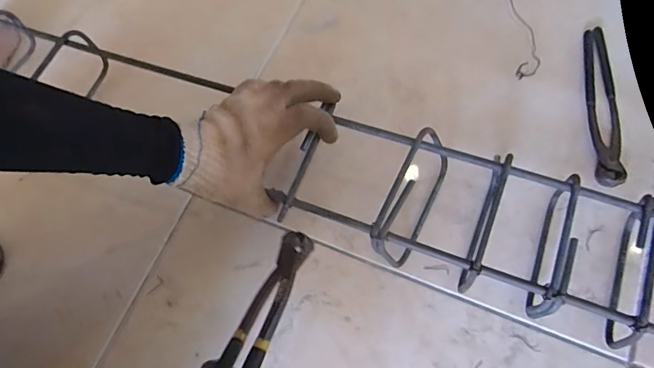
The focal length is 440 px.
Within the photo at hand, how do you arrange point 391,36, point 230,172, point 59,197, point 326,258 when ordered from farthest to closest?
point 391,36
point 59,197
point 326,258
point 230,172

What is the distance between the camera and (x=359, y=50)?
2.004 feet

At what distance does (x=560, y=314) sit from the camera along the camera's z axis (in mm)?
447

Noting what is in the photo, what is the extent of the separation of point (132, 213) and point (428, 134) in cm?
36.6

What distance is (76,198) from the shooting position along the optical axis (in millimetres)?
554

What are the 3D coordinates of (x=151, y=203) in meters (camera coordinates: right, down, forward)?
(-0.216, 0.025, 0.540)

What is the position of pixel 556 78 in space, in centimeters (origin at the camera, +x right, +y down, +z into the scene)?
(28.9, -13.2, 55.2)

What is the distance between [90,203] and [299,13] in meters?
0.39

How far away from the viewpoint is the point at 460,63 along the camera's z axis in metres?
0.57

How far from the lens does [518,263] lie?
0.47 meters

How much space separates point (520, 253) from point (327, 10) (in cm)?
42.9

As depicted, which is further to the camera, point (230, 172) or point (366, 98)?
point (366, 98)

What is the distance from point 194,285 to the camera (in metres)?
0.49

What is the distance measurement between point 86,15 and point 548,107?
0.67 m

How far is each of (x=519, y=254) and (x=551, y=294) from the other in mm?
100

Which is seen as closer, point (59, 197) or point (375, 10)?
point (59, 197)

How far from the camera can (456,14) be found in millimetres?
607

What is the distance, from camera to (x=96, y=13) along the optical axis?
66.0 centimetres

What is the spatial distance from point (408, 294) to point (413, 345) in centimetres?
5.1

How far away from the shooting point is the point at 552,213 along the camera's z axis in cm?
48.2

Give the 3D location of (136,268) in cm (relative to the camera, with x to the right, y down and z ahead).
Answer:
(-22.3, 9.9, 51.2)

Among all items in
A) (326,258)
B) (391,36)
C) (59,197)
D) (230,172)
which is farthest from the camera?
(391,36)

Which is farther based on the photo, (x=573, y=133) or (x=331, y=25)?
(x=331, y=25)
